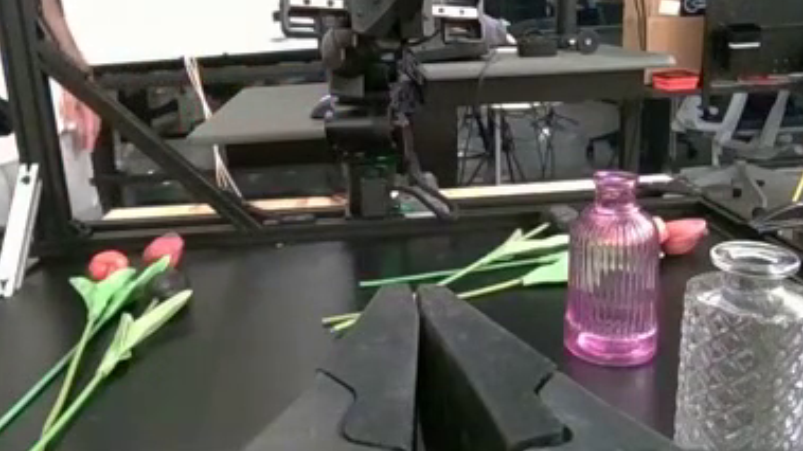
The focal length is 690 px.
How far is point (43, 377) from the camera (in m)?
0.493
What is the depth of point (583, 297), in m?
0.470
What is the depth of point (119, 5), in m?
3.211
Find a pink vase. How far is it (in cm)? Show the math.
Position in the image: (613, 236)
Edges: (610, 365), (616, 172)
Span in pixels = √((616 - 610)² + (365 - 172)²) = 193 px
Real span ≈ 12.9 cm
Depth = focal length × real span / span in pixels = 690 × 12.9 / 193 = 46.1 cm
